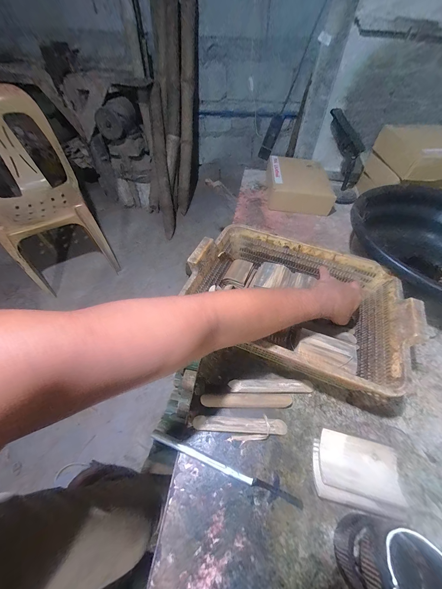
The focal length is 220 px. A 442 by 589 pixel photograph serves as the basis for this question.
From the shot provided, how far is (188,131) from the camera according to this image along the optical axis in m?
1.376

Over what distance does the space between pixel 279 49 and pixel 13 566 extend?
205.4cm

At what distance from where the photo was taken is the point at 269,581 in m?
0.282

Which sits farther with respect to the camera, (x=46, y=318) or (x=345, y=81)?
(x=345, y=81)

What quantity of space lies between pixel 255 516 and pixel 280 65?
76.37 inches

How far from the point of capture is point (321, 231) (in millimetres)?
728

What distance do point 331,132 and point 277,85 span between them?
36.69 inches

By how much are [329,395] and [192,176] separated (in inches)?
73.92

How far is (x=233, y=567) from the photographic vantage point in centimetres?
28.8

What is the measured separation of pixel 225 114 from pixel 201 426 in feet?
5.991

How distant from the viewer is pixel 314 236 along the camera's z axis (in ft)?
2.346

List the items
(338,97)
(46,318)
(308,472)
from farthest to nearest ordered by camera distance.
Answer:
(338,97) > (308,472) > (46,318)

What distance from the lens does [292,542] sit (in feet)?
0.995

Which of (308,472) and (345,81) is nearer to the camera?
(308,472)

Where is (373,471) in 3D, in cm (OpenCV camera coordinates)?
(23.2, 27.0, 34.1)

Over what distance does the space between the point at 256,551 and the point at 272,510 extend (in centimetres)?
4.7

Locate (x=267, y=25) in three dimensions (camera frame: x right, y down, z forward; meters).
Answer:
(0.239, -1.377, 1.147)

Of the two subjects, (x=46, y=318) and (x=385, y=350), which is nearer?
(x=46, y=318)

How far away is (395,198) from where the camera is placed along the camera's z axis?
64.2cm

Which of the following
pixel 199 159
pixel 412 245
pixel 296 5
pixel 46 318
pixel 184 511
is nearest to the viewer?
pixel 46 318

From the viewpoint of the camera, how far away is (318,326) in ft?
1.618

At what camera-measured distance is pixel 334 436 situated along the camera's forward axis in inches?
14.13

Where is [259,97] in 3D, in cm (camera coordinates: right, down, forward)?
(24.2, -125.4, 142.4)
